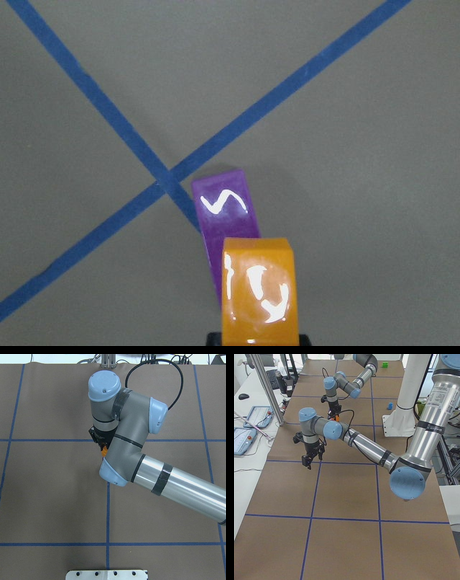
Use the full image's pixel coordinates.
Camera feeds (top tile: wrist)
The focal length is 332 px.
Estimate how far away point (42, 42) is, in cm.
19.6
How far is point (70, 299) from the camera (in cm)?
21.0
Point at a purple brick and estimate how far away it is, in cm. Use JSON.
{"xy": [223, 212], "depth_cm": 18.4}
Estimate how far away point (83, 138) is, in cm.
20.2
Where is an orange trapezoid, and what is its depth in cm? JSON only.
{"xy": [258, 288], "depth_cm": 14.2}
